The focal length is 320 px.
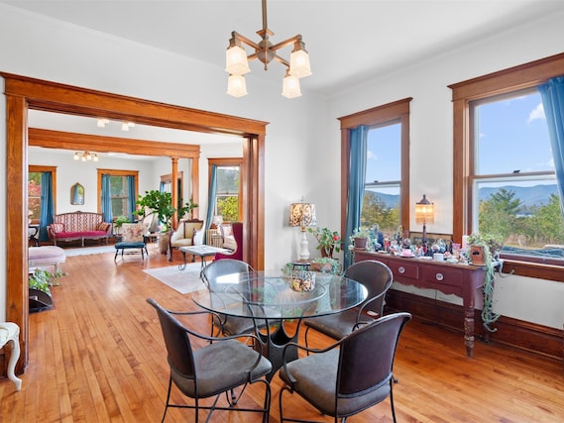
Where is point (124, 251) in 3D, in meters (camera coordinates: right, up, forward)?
(-4.34, -1.09, 8.93)

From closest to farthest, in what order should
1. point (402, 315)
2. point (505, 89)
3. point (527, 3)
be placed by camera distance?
point (402, 315) < point (527, 3) < point (505, 89)

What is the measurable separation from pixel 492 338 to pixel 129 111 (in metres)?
4.22

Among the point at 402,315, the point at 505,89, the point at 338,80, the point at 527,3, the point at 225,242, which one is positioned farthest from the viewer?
the point at 225,242

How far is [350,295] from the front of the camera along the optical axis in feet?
7.65

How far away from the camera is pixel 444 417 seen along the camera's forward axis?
77.9 inches

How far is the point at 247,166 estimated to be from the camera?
4.16 m

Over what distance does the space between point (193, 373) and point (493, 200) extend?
10.4 ft

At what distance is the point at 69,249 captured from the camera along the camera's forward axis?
9.53 metres

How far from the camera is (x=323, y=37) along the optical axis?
10.1ft

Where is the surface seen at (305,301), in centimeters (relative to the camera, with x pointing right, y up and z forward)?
(17, -62, 218)

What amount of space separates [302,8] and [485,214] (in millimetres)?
2663

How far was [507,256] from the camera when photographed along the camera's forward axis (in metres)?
3.05

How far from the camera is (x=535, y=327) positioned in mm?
2769

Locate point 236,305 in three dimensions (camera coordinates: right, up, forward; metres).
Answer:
(-0.30, -0.62, 2.11)

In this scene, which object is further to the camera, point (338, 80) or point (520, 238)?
point (338, 80)

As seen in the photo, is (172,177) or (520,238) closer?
(520,238)

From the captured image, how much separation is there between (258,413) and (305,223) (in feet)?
7.72

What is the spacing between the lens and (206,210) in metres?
8.93

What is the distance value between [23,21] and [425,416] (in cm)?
423

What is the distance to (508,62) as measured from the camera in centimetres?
292

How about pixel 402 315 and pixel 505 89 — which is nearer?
pixel 402 315

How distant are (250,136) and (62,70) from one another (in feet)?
6.50
